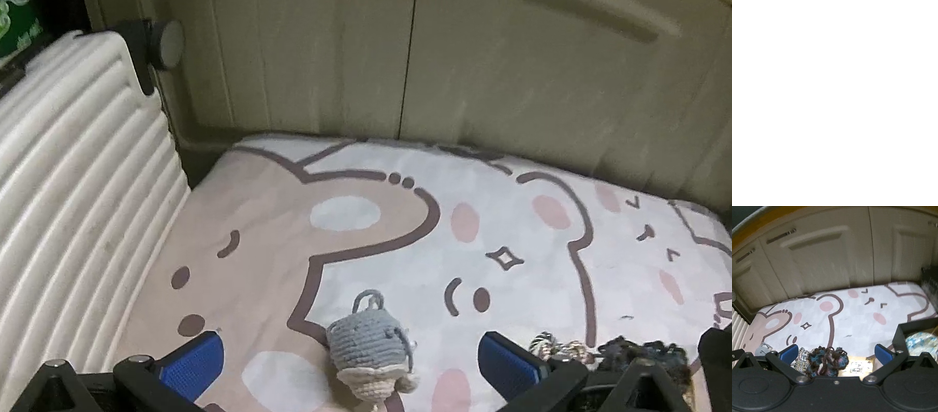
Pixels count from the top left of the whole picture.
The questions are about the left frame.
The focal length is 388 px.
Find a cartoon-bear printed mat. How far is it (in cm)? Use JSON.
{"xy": [378, 229], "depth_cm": 35.1}
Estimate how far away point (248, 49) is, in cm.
36.2
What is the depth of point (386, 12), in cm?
31.7
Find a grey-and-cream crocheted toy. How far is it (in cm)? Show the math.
Location: (372, 349)
Endpoints: (335, 370), (413, 353)
Apparent size = √((413 − 335)² + (370 − 353)²) = 80 px
True size ≈ 5.1 cm
Depth = focal length × true size / apparent size = 388 × 5.1 / 80 = 24.7 cm
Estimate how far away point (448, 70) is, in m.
0.358
